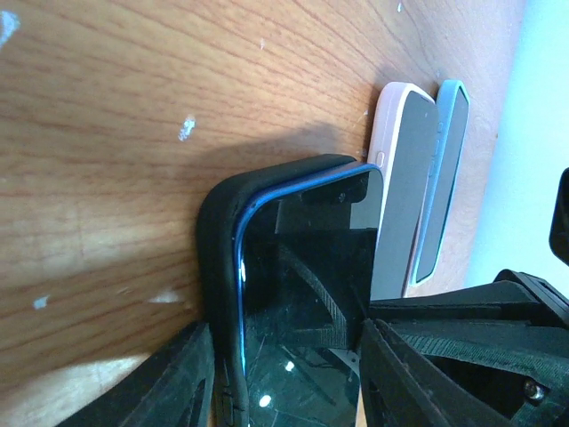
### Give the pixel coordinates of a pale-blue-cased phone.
<446, 170>

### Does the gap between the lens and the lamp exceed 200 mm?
I can't tell, because I don't see any lamp.

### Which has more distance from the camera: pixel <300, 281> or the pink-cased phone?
The pink-cased phone sits farther back.

